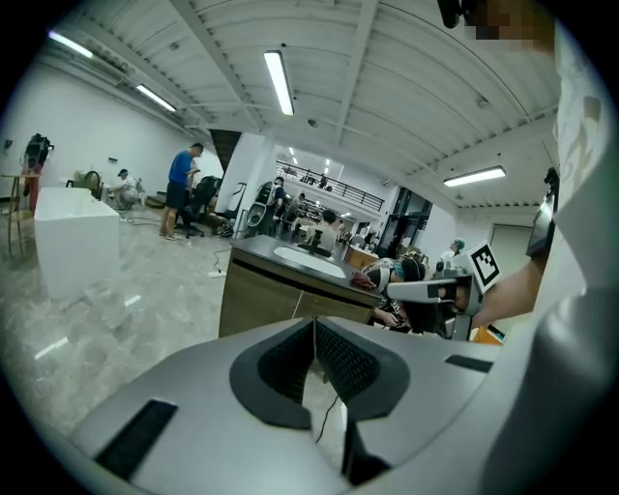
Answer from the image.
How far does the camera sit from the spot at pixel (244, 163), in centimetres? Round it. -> 351 centimetres
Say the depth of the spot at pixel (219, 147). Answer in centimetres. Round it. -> 402 centimetres
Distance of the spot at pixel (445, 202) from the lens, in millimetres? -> 3129 millimetres
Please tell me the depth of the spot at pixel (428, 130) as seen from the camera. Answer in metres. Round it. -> 1.53 metres
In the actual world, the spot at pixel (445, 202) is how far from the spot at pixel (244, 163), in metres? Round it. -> 5.68 metres
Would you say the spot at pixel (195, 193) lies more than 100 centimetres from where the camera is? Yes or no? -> yes
